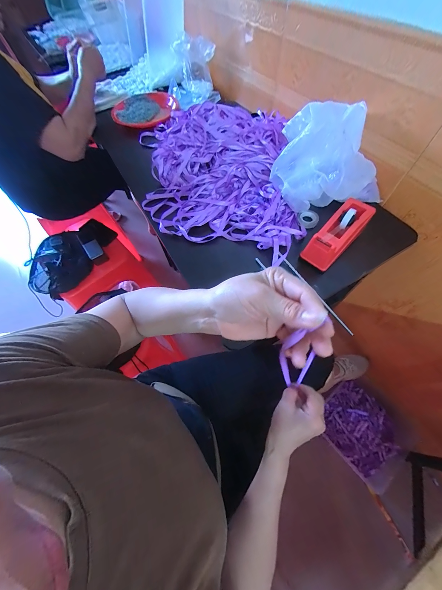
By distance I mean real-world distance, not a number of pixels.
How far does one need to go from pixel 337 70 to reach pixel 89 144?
84.7cm

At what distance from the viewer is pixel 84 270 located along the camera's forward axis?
849 millimetres

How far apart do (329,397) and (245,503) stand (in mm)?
710

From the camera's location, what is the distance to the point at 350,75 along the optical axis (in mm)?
484

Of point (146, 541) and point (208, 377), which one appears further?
point (208, 377)

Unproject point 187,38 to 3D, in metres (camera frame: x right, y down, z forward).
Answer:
(-0.116, -0.891, 0.765)

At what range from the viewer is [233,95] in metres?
1.024

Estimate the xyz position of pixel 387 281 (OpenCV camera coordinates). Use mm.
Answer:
(476, -40, 628)

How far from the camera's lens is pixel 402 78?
41.4cm

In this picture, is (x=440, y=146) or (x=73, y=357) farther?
(x=440, y=146)

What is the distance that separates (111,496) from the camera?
188mm

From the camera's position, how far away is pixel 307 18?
1.733 ft

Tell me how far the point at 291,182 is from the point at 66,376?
48.9cm

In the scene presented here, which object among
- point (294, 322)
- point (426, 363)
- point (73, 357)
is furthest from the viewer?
point (426, 363)

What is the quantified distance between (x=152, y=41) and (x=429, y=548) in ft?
4.699

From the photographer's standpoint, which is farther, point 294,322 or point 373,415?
point 373,415

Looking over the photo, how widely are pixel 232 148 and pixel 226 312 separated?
518 mm

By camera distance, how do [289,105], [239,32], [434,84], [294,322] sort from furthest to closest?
[239,32]
[289,105]
[434,84]
[294,322]

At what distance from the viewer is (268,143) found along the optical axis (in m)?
0.559

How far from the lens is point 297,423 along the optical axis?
35.6cm

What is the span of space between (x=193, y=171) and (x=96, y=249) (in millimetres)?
513

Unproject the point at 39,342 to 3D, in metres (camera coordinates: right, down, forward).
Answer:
(-0.193, 0.051, 0.234)

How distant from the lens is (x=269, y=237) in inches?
18.35
